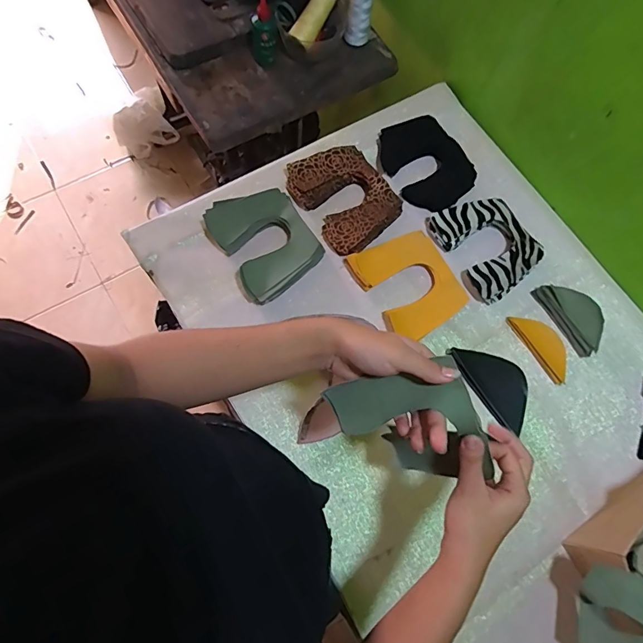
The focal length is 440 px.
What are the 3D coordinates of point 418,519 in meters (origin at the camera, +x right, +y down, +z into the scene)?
(0.125, 0.254, 0.562)

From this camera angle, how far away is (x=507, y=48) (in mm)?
667

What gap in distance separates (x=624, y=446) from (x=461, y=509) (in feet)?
1.265

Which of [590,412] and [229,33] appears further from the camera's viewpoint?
[229,33]

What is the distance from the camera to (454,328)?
645mm

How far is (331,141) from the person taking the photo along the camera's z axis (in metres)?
0.740

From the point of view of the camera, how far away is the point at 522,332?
2.113 feet

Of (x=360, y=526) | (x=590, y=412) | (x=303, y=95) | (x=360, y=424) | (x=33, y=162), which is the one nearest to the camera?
(x=360, y=424)

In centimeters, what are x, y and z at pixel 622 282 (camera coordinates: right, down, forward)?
(45.4, -5.9, 66.0)

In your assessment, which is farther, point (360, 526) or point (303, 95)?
point (303, 95)

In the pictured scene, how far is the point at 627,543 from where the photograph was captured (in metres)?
0.471

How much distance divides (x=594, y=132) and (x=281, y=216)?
455 mm

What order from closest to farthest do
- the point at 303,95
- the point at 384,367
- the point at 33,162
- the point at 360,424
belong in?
the point at 384,367 → the point at 360,424 → the point at 303,95 → the point at 33,162

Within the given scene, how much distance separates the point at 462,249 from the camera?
690 mm

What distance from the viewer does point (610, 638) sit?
0.461 metres

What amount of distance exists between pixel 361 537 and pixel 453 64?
0.782m

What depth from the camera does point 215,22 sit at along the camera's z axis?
0.798 meters

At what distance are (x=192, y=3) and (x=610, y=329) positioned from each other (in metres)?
0.909

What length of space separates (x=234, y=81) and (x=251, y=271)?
0.397 m

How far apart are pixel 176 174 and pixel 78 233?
0.388 m

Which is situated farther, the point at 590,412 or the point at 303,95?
the point at 303,95

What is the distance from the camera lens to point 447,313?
2.065 feet

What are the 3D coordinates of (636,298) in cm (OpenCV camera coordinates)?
(47.2, -3.5, 65.5)
